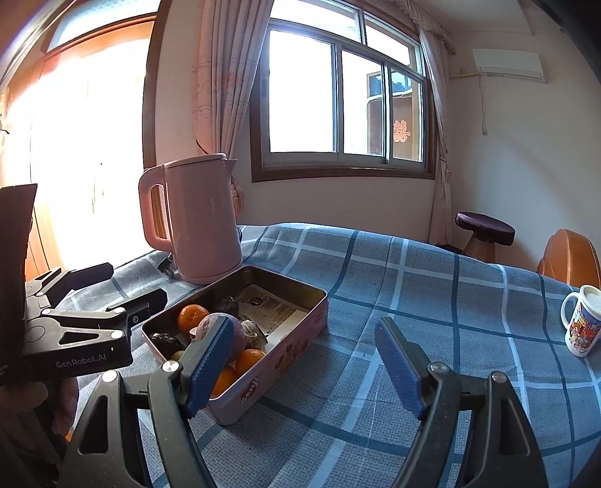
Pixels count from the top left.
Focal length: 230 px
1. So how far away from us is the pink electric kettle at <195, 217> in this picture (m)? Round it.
0.37 meters
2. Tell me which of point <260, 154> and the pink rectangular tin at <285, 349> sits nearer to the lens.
the pink rectangular tin at <285, 349>
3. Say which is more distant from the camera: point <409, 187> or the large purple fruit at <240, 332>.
point <409, 187>
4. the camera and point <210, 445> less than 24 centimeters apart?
yes
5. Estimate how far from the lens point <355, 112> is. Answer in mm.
1422 millimeters
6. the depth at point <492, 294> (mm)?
298 millimeters
